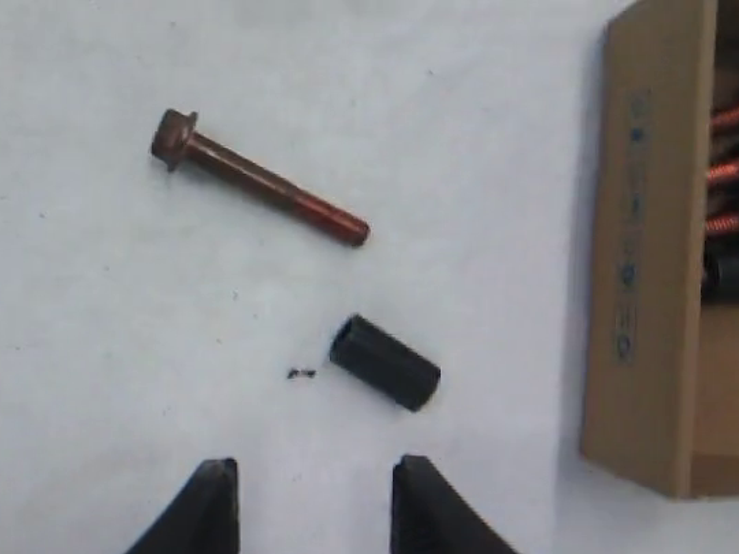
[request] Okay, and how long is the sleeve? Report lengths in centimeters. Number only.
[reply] 3.7
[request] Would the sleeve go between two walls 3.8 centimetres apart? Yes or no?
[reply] Yes.
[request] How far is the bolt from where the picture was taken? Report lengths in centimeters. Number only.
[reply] 21.2
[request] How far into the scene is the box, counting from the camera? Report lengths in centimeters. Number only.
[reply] 20.7
